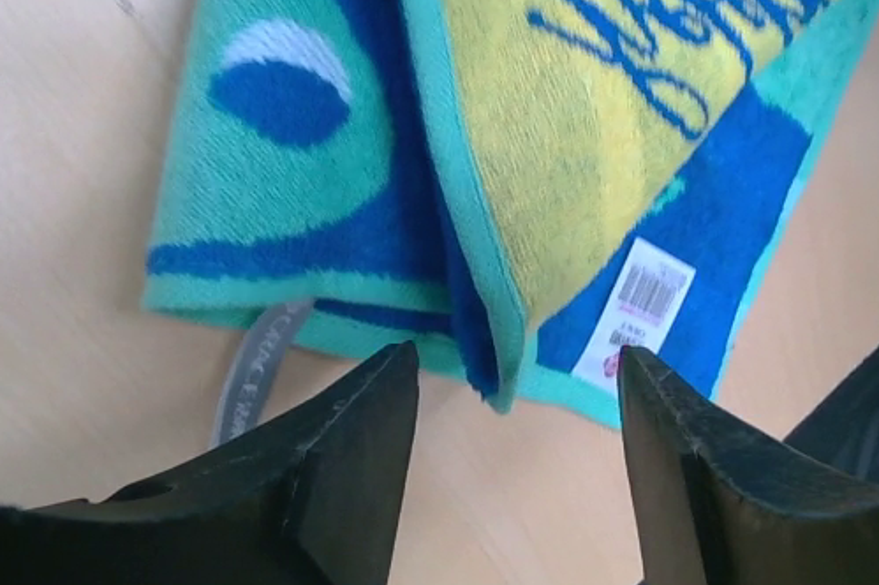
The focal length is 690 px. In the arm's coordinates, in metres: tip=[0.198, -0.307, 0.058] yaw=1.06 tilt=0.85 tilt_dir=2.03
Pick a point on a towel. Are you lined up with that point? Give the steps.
Towel: at (490, 80)
Where the gripper would land if lowered straight down: (462, 328)
Offset right in the image: about 0.007 m
Offset up in the image: about 0.059 m
Image right, in the arm's axes = (cos(yaw), sin(yaw)) = (cos(1.06), sin(1.06)) = (0.489, 0.872)
Image up, in the arm's axes = (-sin(yaw), cos(yaw)) = (-0.872, 0.489)
Move = offset right * image right + offset up * image up = 0.007 * (0.489, 0.872) + 0.059 * (-0.872, 0.489) = (-0.048, 0.035) m
Goal = tip + move = (0.198, -0.307) + (-0.048, 0.035) = (0.150, -0.272) m
Length of the move = sqrt((-0.048)^2 + 0.035^2) = 0.059 m
Lined up (within 0.02 m)? 0.059 >= 0.02, so no
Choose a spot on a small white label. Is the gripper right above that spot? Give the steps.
Small white label: at (647, 298)
Where the gripper would land if lowered straight down: (462, 328)
Offset right in the image: about 0.078 m
Offset up in the image: about -0.008 m, ignoring height (the point only appears above the landing spot because of the viewpoint)
Image right, in the arm's axes = (cos(yaw), sin(yaw)) = (cos(1.06), sin(1.06)) = (0.489, 0.872)
Image up, in the arm's axes = (-sin(yaw), cos(yaw)) = (-0.872, 0.489)
Move = offset right * image right + offset up * image up = 0.078 * (0.489, 0.872) + (-0.008) * (-0.872, 0.489) = (0.045, 0.064) m
Goal = tip + move = (0.198, -0.307) + (0.045, 0.064) = (0.243, -0.243) m
Length of the move = sqrt(0.045^2 + 0.064^2) = 0.078 m
Lined up (within 0.02 m)? 0.078 >= 0.02, so no
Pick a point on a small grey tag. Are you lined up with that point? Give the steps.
Small grey tag: at (266, 342)
Where the gripper would land if lowered straight down: (462, 328)
Offset right in the image: about -0.043 m
Offset up in the image: about -0.001 m
Image right, in the arm's axes = (cos(yaw), sin(yaw)) = (cos(1.06), sin(1.06)) = (0.489, 0.872)
Image up, in the arm's axes = (-sin(yaw), cos(yaw)) = (-0.872, 0.489)
Move = offset right * image right + offset up * image up = -0.043 * (0.489, 0.872) + (-0.001) * (-0.872, 0.489) = (-0.020, -0.038) m
Goal = tip + move = (0.198, -0.307) + (-0.020, -0.038) = (0.178, -0.345) m
Length of the move = sqrt((-0.020)^2 + (-0.038)^2) = 0.043 m
Lined up (within 0.02 m)? 0.043 >= 0.02, so no
